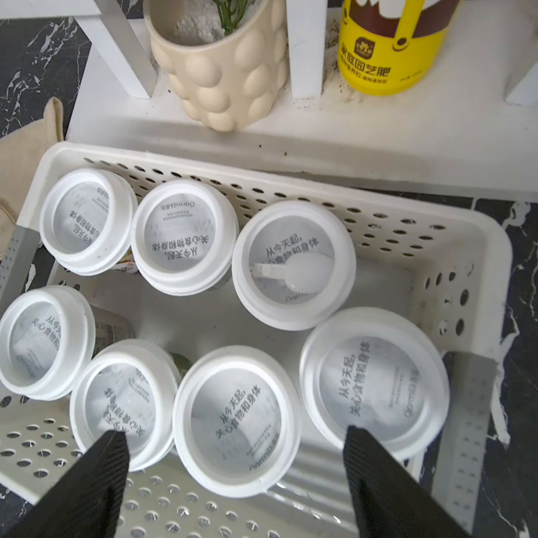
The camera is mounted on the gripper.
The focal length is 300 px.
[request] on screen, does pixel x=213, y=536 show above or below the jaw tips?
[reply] Below
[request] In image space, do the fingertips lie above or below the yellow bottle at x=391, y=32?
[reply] Below
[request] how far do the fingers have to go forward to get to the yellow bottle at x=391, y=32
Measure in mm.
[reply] 166 millimetres
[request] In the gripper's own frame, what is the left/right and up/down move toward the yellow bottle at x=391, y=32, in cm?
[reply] Right: 9.3 centimetres, up: 12.9 centimetres
